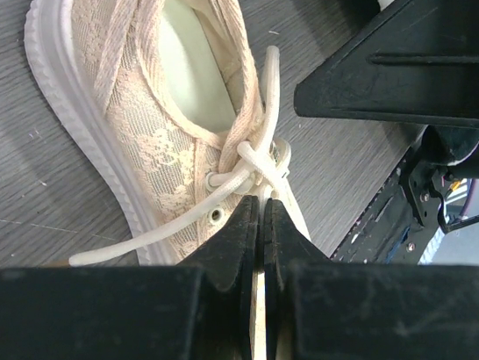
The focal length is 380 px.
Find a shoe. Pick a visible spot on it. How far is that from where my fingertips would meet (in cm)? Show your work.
Where the fingertips would meet: at (259, 205), depth ≈ 14.9 cm
Shoe: at (138, 49), depth ≈ 12.9 cm
Ahead = object depth - fingertip depth = 12.9 - 14.9 = -2.0 cm
Right of the fingertips ≈ -4.1 cm
Down from the fingertips ≈ -5.5 cm
Straight-line distance = sqrt(ahead^2 + right^2 + down^2) = sqrt((-2.0)^2 + (-4.1)^2 + (-5.5)^2) = 7.1 cm
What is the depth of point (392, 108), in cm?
14.7
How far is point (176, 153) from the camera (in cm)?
14.9
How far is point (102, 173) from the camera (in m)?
0.184
